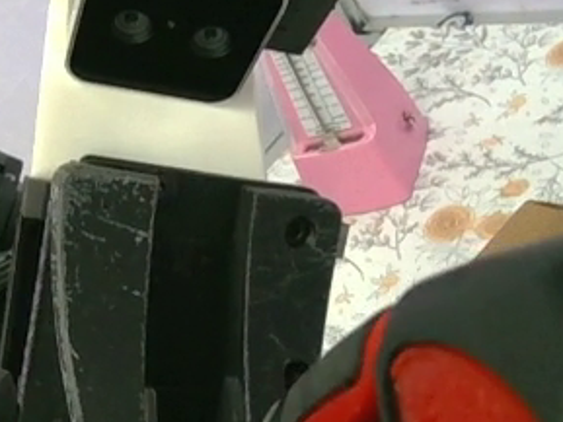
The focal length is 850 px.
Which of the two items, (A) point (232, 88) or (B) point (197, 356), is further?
(A) point (232, 88)

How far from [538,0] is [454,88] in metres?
0.125

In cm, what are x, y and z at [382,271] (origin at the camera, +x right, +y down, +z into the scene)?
(7.9, 4.9, 68.6)

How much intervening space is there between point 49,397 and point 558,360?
0.465 ft

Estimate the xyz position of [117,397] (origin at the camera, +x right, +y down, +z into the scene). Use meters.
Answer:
(-0.032, 0.037, 0.160)

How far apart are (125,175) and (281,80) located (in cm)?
54.2

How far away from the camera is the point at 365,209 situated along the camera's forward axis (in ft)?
2.445

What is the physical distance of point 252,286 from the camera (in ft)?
0.598

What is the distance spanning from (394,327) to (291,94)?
0.653 metres

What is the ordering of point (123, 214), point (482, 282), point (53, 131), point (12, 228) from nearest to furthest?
point (482, 282), point (123, 214), point (53, 131), point (12, 228)

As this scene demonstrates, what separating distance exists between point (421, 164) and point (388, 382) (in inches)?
27.66

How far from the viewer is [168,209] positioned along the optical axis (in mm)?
185

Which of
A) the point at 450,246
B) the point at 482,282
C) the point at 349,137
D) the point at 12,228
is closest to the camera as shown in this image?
the point at 482,282

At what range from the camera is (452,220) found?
686 millimetres

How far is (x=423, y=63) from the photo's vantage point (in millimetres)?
874

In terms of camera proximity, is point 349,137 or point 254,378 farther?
point 349,137

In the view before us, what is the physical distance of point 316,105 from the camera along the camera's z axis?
0.712 meters

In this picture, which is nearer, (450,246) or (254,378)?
(254,378)

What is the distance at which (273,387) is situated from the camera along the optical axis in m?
0.176

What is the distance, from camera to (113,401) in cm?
15.9

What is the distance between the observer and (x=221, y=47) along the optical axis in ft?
0.638

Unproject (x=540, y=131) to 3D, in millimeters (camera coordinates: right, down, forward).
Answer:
(205, -62, 713)

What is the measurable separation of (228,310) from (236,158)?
43 mm
